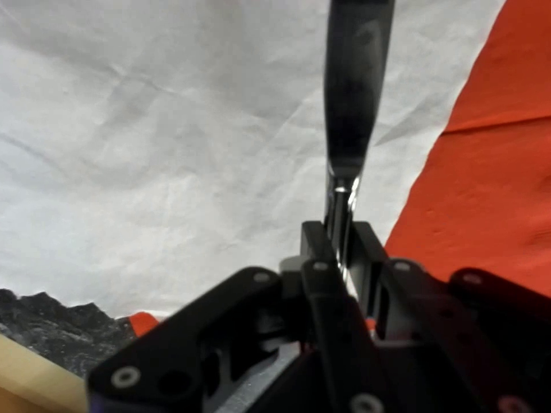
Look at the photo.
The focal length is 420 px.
The camera's distance to the knife at (355, 98) comes out to 0.139 metres.
The distance from the camera to the surface at (315, 202) is 0.208 metres.
As far as I can tell, the red sheet at (529, 149) is 0.203 metres from the camera.
